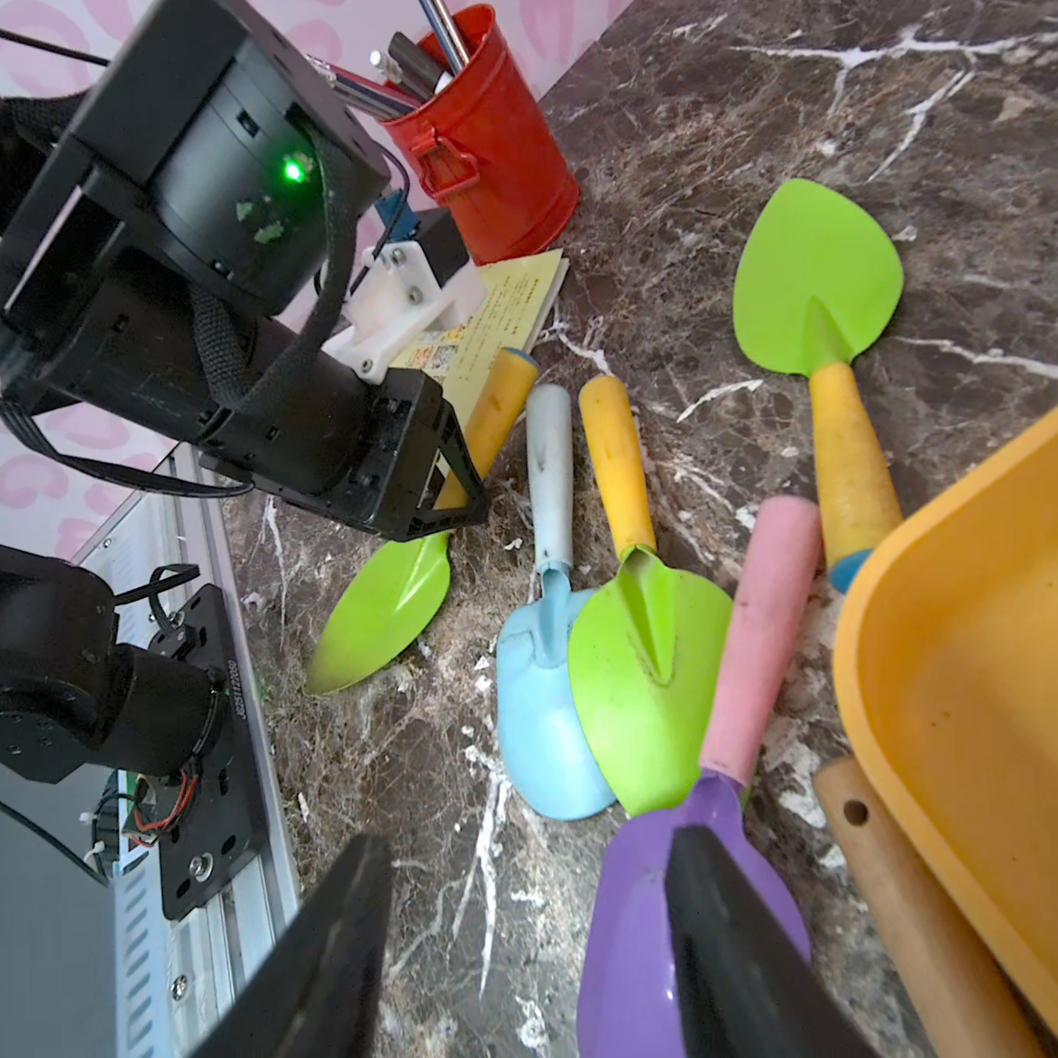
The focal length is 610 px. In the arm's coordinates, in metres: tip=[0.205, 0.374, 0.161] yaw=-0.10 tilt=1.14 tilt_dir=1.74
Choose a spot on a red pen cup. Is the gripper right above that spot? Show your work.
Red pen cup: at (478, 144)
Going straight down, the gripper lands at: (743, 928)
Error right in the image ≈ -0.061 m
Error up in the image ≈ 0.377 m
Image right, in the arm's axes = (cos(yaw), sin(yaw)) = (cos(-0.10), sin(-0.10)) = (0.995, -0.100)
Image up, in the arm's axes = (-sin(yaw), cos(yaw)) = (0.100, 0.995)
Move = error right × image right + error up × image up = -0.061 × (0.995, -0.100) + 0.377 × (0.100, 0.995) = (-0.023, 0.381) m
Target = tip + move = (0.205, 0.374) + (-0.023, 0.381) = (0.182, 0.755) m
Distance to move = √((-0.023)² + 0.381²) = 0.382 m
Lined up (within 0.02 m)? 0.382 ≥ 0.02, so no
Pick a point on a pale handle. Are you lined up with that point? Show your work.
Pale handle: at (550, 400)
Going straight down, the gripper lands at: (743, 928)
Error right in the image ≈ -0.048 m
Error up in the image ≈ 0.221 m
Image right, in the arm's axes = (cos(yaw), sin(yaw)) = (cos(-0.10), sin(-0.10)) = (0.995, -0.100)
Image up, in the arm's axes = (-sin(yaw), cos(yaw)) = (0.100, 0.995)
Move = error right × image right + error up × image up = -0.048 × (0.995, -0.100) + 0.221 × (0.100, 0.995) = (-0.026, 0.225) m
Target = tip + move = (0.205, 0.374) + (-0.026, 0.225) = (0.179, 0.599) m
Distance to move = √((-0.026)² + 0.225²) = 0.226 m
Lined up (within 0.02 m)? 0.226 ≥ 0.02, so no
